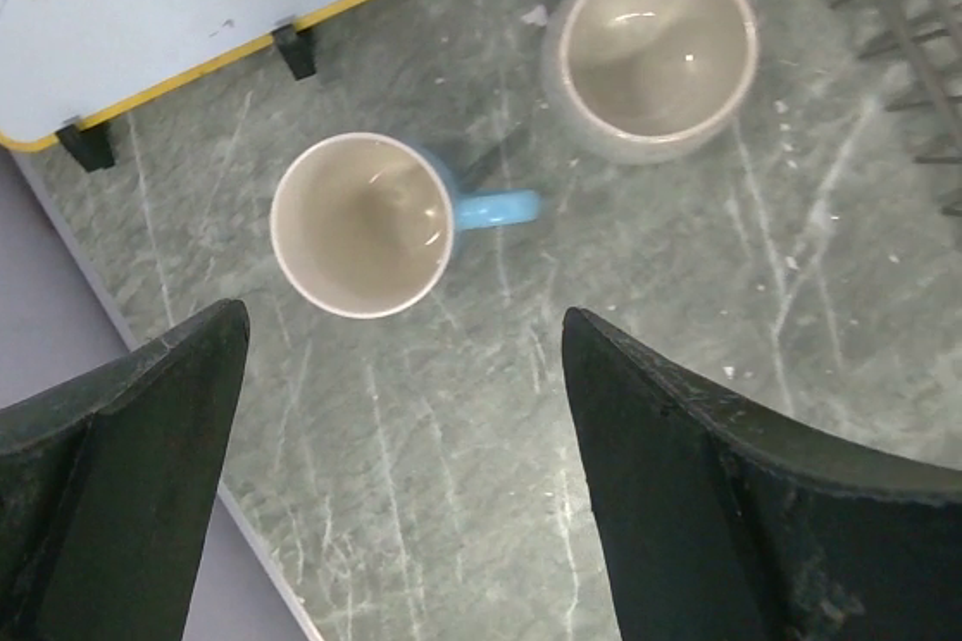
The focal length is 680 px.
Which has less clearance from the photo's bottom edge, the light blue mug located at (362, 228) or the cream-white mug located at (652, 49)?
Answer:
The light blue mug.
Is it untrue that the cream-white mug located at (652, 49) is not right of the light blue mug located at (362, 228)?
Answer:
Yes.
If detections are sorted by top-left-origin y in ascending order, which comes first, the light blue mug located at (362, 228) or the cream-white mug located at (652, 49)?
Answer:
The cream-white mug.
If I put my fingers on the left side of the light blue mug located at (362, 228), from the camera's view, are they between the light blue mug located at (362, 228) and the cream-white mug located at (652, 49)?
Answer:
No.
